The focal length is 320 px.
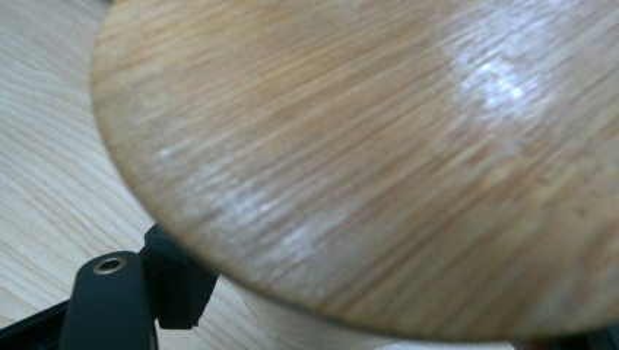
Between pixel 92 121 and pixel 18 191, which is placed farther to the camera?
pixel 92 121

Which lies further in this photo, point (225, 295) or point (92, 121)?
point (92, 121)

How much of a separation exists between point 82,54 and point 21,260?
17.3 centimetres

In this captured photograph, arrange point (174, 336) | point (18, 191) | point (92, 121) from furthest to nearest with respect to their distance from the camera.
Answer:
point (92, 121) → point (18, 191) → point (174, 336)

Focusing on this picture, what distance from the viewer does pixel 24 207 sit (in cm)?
18.9

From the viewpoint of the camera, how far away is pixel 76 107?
231 mm

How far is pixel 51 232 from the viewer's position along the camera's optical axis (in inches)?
7.13

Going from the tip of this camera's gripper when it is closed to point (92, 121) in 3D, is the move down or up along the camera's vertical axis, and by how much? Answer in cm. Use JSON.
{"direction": "up", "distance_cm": 4.4}

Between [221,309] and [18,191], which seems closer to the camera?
[221,309]

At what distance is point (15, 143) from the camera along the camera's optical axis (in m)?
0.213

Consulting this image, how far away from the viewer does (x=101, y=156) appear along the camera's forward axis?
209 millimetres

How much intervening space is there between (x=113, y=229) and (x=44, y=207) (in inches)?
1.86

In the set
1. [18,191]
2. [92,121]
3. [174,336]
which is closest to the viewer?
[174,336]

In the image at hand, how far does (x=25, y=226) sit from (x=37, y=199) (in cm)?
1.8

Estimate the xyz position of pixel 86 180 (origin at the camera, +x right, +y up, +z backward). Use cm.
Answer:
(-14.0, -0.3, -19.9)

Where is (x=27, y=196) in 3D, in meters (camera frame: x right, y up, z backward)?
(-0.172, -0.013, -0.193)

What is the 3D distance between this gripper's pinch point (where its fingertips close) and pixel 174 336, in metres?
0.113

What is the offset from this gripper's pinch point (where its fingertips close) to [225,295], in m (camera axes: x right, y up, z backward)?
(-0.052, -0.057, -0.053)

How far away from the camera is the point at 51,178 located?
199 millimetres

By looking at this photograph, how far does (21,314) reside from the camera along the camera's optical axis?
6.25 inches

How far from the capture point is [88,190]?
0.195 m

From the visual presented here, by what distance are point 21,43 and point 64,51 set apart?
0.041 metres

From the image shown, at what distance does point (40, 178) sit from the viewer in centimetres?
19.9

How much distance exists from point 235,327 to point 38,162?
6.68 inches

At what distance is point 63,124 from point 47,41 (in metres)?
0.103

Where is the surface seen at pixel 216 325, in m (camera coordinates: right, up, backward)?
(-0.046, -0.076, -0.158)
